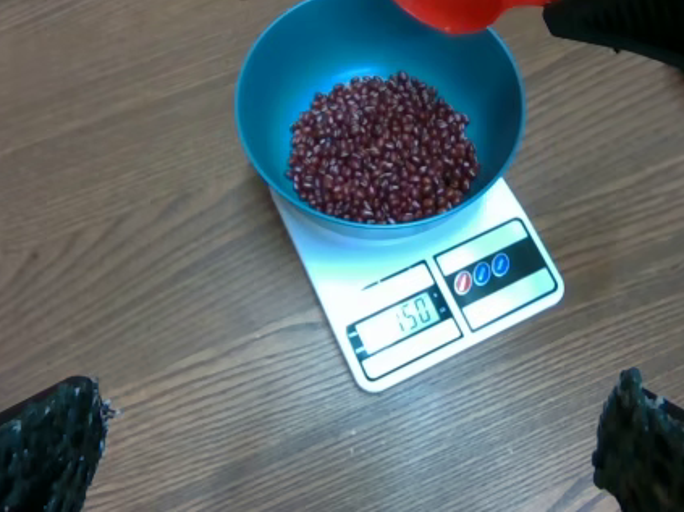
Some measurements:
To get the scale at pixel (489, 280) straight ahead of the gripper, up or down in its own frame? down
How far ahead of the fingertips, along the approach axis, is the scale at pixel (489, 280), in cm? 22.6 centimeters
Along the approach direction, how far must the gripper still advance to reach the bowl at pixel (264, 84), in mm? 263 millimeters
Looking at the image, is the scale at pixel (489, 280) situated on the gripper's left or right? right
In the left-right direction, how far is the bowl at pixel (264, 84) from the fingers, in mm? left 60 millimeters
